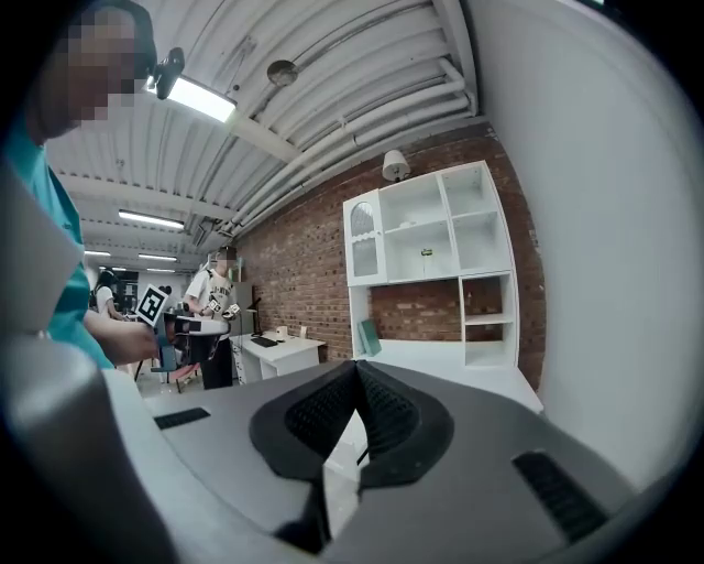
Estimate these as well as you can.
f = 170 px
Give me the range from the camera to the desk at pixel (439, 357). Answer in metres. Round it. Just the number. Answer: 1.0
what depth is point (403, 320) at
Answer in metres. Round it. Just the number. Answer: 1.2
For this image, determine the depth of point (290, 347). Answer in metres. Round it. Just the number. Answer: 1.5
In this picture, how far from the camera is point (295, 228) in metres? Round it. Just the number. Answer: 2.1
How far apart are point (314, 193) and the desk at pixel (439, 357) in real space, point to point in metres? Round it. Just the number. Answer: 2.1
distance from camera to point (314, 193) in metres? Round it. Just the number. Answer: 1.9
